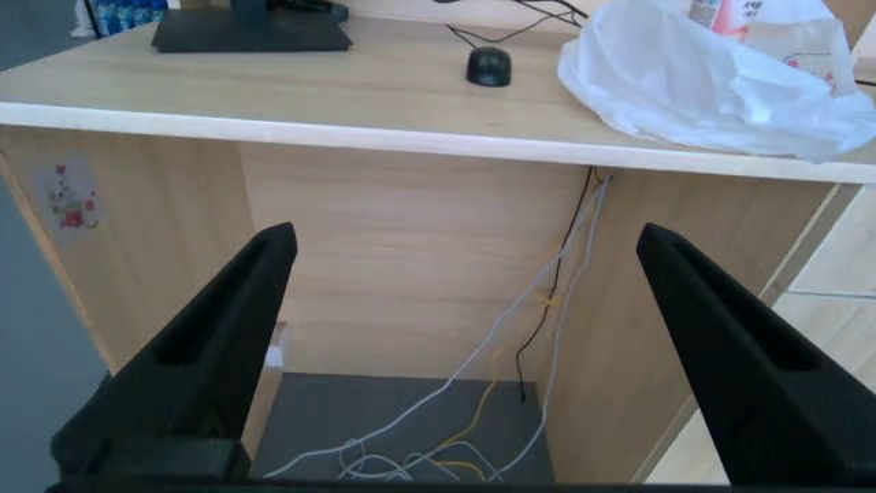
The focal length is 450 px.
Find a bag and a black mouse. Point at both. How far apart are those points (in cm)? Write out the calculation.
Bag: at (679, 86), depth ~ 35.1 cm
Black mouse: at (487, 73), depth ~ 48.4 cm
Difference across the image ~ 15.0 cm
Depth difference = 48.4 - 35.1 = 13.3 cm
Straight-line distance = sqrt(difference across the image**2 + depth difference**2) = sqrt(15.0**2 + 13.3**2) = 20.0 cm
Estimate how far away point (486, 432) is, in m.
1.154
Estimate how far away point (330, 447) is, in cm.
111.4
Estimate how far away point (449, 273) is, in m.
1.039
